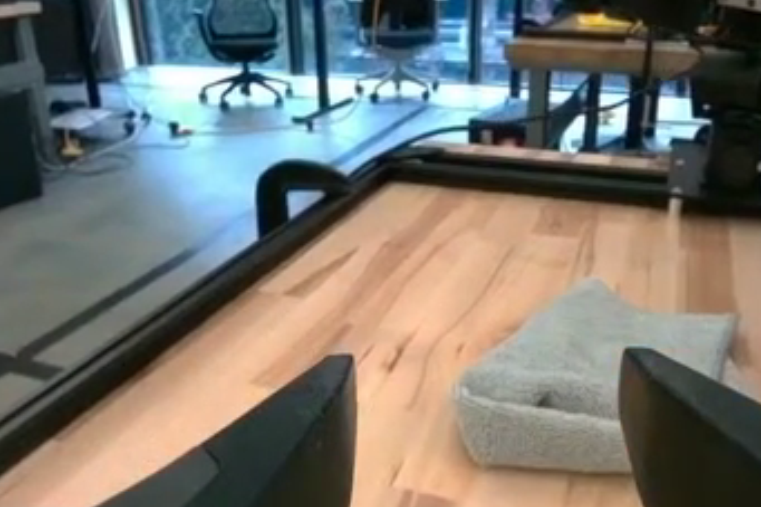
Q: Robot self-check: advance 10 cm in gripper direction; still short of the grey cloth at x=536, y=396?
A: yes
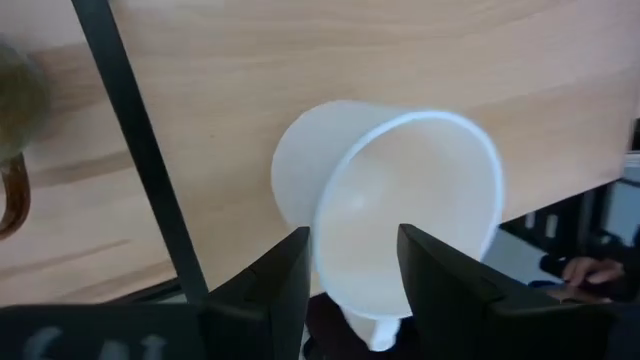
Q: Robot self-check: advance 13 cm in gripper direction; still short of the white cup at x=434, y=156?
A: no
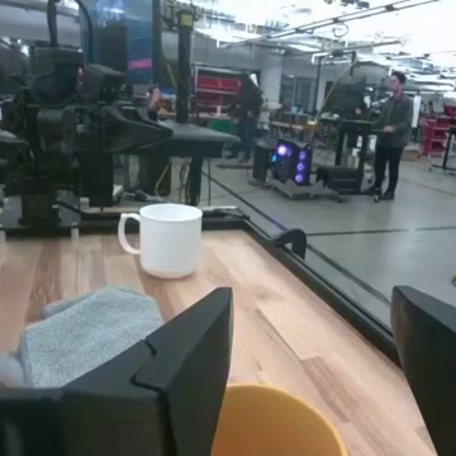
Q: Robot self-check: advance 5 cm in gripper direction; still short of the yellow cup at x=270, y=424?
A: yes
